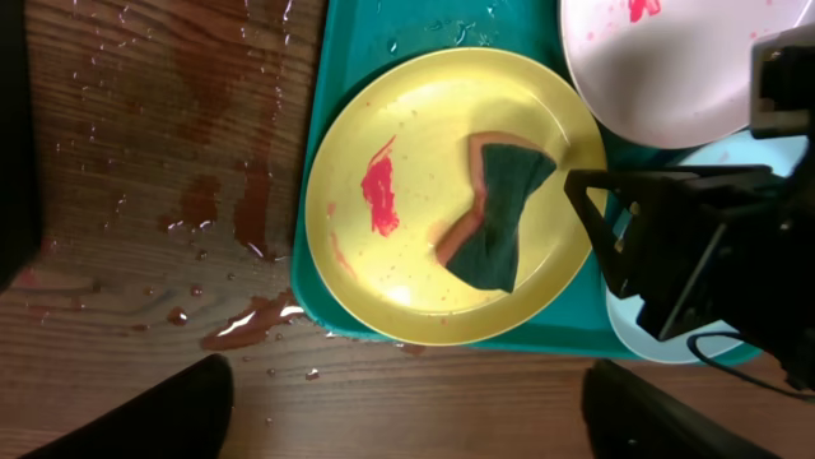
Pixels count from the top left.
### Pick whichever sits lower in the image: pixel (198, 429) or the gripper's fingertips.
pixel (198, 429)

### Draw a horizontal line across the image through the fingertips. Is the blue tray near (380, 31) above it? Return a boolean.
true

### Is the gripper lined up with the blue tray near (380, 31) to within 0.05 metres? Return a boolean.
false

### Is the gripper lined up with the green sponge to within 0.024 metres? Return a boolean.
false

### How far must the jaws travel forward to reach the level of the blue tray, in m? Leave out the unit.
0.174

